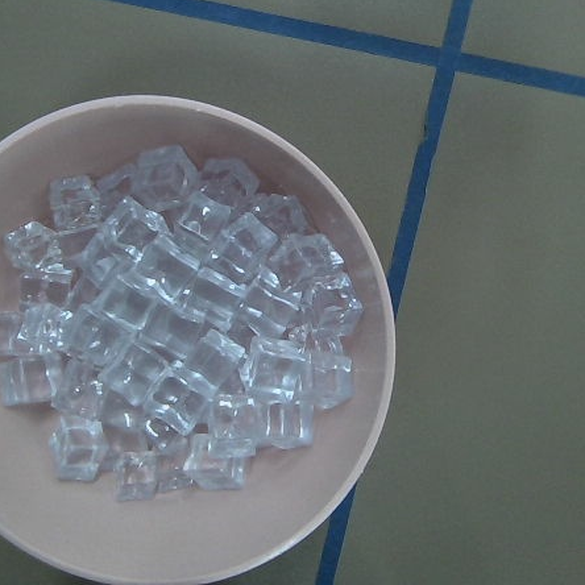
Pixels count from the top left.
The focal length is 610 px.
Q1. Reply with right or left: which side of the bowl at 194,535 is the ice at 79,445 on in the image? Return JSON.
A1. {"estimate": "left"}

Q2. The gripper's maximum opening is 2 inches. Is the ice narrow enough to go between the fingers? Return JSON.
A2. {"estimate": true}

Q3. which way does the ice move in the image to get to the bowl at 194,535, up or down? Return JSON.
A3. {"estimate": "down"}

